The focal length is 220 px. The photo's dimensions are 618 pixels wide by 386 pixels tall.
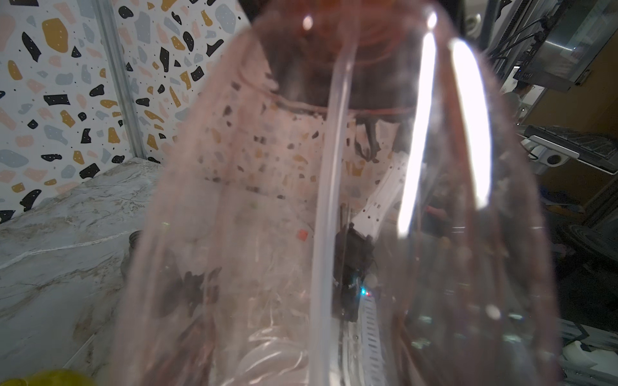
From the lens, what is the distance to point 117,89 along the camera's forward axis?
70.3cm

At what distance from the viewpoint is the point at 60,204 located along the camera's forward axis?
551 millimetres

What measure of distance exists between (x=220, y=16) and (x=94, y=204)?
0.589 metres

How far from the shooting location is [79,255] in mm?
459

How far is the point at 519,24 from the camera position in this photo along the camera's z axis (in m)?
0.473

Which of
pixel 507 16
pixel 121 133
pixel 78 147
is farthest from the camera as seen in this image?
pixel 121 133

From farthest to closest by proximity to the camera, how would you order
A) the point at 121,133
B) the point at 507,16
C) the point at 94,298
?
1. the point at 121,133
2. the point at 507,16
3. the point at 94,298

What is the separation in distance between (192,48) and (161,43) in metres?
0.099

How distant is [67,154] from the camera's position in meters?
0.607

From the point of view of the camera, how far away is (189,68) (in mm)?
678

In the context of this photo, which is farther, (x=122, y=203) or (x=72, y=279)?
(x=122, y=203)

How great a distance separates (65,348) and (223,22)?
2.476 feet

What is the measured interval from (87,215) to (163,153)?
0.352 m

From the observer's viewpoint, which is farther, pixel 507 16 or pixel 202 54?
pixel 202 54

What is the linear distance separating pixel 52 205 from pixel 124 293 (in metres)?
0.350

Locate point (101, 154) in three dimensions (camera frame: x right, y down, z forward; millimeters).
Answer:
(-661, -142, 698)

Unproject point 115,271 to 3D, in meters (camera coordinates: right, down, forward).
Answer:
(-0.396, 0.136, 0.449)

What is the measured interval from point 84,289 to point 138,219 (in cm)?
19.6

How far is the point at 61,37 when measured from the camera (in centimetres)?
55.0

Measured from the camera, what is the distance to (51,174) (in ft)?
1.903

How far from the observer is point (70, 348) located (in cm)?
33.9

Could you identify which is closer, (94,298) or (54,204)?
(94,298)

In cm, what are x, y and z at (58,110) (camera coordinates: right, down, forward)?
(-65.1, -22.7, 56.8)
